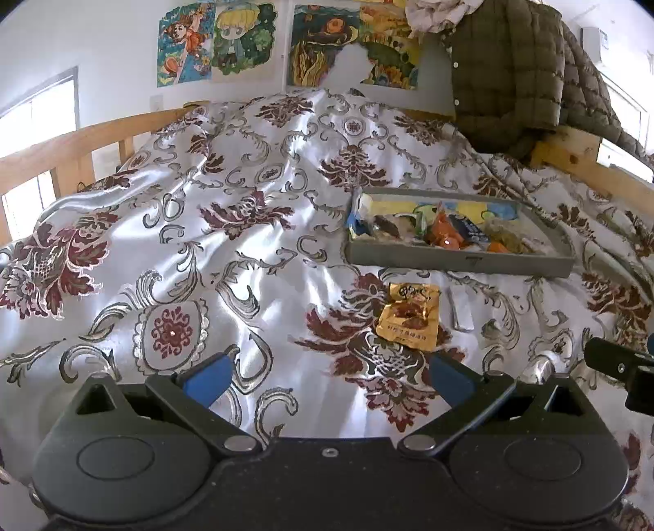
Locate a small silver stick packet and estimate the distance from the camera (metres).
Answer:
(460, 308), 0.328 metres

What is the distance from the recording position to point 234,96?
0.999m

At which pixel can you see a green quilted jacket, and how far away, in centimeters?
(510,72), 62.2 centimeters

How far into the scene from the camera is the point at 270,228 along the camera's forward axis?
399 mm

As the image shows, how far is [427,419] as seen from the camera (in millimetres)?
209

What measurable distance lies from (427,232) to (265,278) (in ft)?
0.798

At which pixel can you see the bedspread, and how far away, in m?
[245,246], 0.345 m

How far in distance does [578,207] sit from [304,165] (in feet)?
1.930

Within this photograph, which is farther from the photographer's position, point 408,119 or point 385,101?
point 385,101

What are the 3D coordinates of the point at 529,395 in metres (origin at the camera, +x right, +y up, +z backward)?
(0.060, -0.034, -0.074)

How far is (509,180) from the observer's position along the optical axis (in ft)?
2.046

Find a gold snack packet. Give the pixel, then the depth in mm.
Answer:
[408,317], 311 mm

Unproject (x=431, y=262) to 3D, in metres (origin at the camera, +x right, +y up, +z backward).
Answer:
(0.130, 0.025, -0.383)

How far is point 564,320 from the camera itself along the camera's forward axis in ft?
0.984

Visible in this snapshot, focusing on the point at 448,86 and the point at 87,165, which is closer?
the point at 87,165

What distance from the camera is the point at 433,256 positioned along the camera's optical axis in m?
0.379

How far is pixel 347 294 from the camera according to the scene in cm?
33.8

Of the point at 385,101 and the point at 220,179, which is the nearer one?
the point at 220,179

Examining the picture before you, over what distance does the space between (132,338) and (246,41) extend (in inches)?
47.29

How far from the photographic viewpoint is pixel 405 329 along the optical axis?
29.8cm

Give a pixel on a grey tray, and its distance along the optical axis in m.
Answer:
(458, 261), 0.376 m

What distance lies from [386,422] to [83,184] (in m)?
0.634
